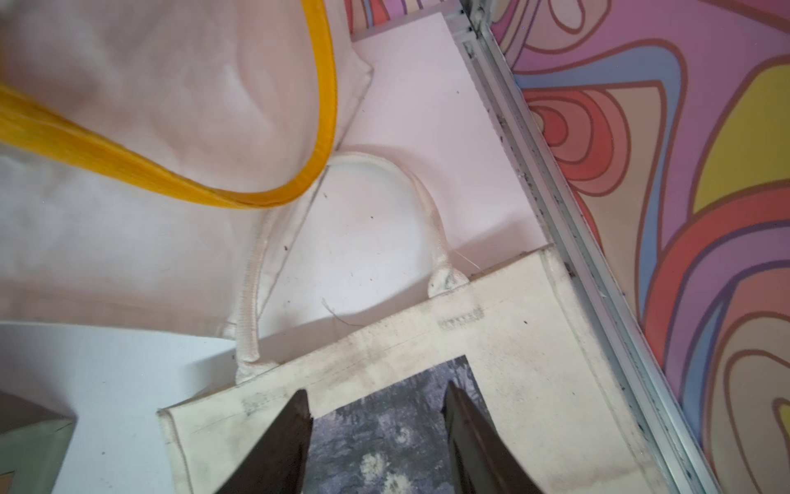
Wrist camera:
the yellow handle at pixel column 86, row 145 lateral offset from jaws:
0.109 metres left.
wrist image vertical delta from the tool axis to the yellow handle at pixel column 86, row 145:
0.074 metres up.
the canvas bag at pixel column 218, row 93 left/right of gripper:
Left.
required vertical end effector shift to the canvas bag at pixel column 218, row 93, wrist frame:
0.090 metres up.
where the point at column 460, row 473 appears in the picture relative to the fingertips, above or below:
Below.
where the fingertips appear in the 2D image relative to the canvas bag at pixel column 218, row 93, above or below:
Below.
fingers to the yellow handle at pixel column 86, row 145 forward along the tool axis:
0.043 metres.
